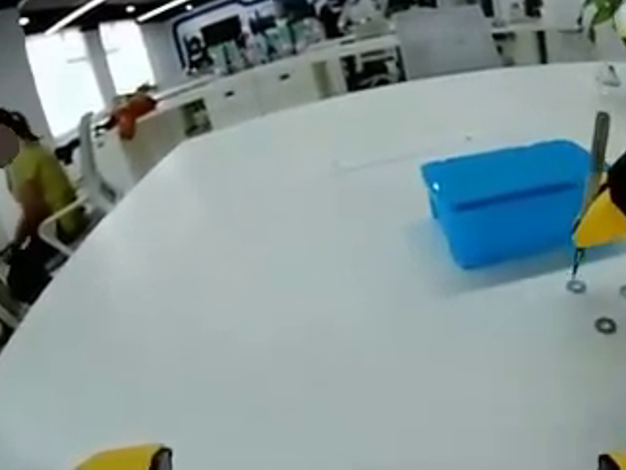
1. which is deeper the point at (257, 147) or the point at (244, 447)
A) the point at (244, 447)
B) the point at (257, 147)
B) the point at (257, 147)
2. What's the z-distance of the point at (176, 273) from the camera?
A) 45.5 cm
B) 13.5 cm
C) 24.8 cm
A) 45.5 cm
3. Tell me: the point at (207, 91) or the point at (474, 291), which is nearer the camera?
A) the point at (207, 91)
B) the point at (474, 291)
B) the point at (474, 291)
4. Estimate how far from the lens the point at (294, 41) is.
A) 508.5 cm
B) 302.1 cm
A) 508.5 cm
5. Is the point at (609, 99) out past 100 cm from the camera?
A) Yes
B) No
B) No
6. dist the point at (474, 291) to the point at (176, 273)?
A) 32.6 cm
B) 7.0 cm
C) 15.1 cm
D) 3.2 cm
A) 32.6 cm
